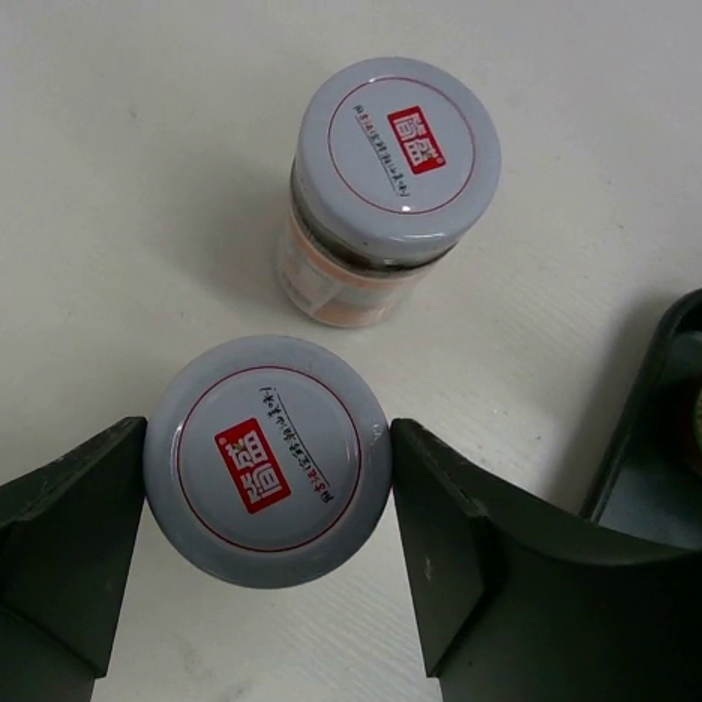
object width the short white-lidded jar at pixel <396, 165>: 2.4in
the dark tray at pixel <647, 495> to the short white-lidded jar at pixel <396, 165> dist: 7.5in
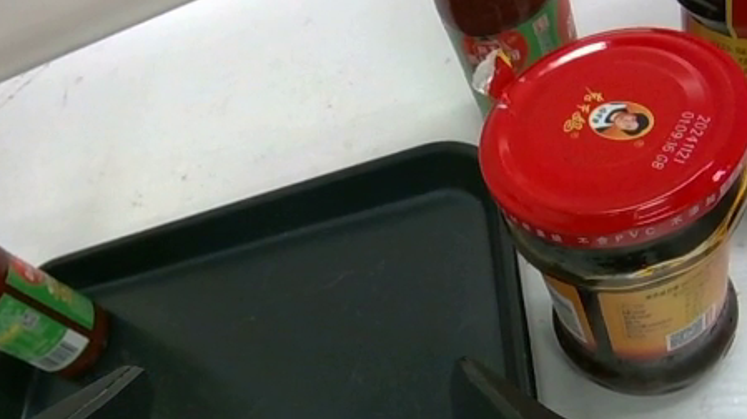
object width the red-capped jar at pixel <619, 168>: 2.4in
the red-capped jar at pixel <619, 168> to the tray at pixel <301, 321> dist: 8.5in
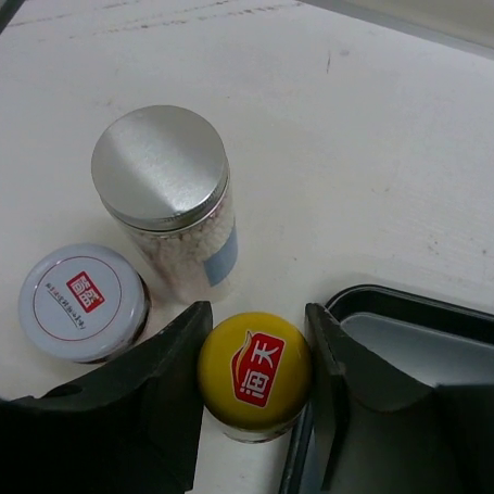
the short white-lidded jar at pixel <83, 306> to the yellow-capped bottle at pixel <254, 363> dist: 5.4in
